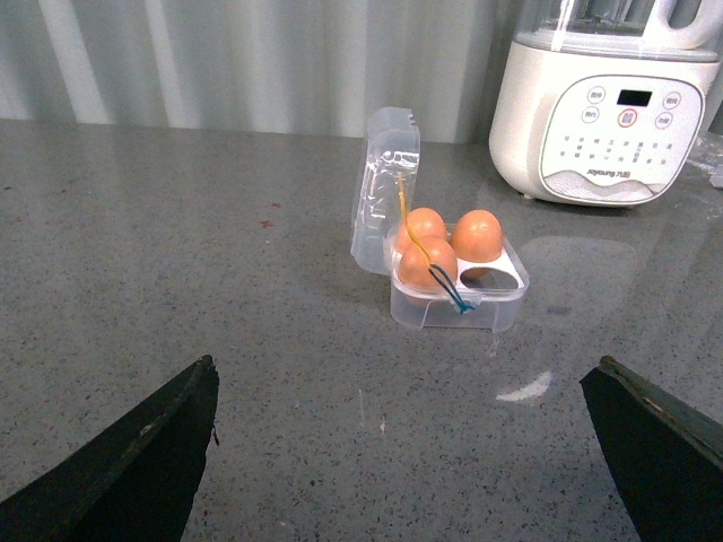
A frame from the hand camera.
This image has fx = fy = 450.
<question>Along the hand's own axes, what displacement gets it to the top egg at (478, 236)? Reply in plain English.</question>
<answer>Measured from the fingertips in the tool frame, the top egg at (478, 236) lies 8.2 cm to the right, 7.6 cm down and 23.7 cm forward.</answer>
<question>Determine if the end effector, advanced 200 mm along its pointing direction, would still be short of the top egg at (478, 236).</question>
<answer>yes</answer>
